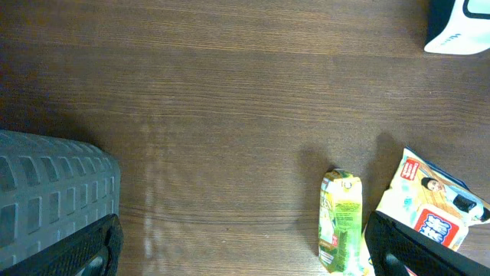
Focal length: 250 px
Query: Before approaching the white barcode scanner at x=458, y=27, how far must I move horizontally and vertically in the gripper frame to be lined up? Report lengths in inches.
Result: 11.3 right, then 2.4 up
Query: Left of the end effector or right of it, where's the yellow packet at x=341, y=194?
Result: right
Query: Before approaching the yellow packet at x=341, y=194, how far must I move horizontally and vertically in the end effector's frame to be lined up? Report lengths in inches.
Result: 5.0 right, then 5.6 down
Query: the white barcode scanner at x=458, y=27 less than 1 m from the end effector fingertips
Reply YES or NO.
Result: YES
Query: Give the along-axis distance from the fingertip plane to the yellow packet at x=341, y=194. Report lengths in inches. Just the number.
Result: 7.7
